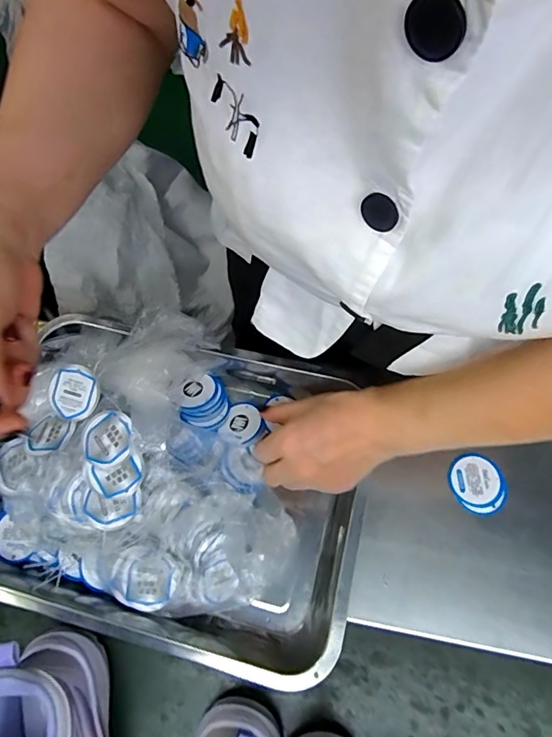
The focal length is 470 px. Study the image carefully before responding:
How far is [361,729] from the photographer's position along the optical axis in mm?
406

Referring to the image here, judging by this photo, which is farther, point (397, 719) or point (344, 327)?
point (397, 719)

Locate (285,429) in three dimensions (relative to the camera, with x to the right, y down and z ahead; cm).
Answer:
(0.7, 4.7, 36.5)

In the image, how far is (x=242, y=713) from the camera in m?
0.377

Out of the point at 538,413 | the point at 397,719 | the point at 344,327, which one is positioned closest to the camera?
the point at 538,413

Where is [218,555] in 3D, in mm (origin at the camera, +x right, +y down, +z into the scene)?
(-49, 157, 397)

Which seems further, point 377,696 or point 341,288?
point 377,696

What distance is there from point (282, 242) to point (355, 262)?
3.8 centimetres

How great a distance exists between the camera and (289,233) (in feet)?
0.730

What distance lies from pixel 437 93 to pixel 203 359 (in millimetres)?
361

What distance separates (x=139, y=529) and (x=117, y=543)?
0.021 meters

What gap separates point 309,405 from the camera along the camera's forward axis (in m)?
0.381

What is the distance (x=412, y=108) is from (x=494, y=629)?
424mm

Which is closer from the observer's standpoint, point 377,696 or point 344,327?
point 344,327

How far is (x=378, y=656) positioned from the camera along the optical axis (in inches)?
16.39

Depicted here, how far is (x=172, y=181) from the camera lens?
93.5cm

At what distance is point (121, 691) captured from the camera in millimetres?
419

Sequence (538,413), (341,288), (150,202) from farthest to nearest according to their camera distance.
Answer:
(150,202) > (538,413) > (341,288)

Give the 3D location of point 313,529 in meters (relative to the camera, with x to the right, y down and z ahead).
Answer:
(0.035, 0.150, 0.439)

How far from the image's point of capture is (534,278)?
0.623 feet

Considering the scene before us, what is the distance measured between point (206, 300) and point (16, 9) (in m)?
1.336

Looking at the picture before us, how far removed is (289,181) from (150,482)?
29.4 cm

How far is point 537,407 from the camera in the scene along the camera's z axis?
11.19 inches
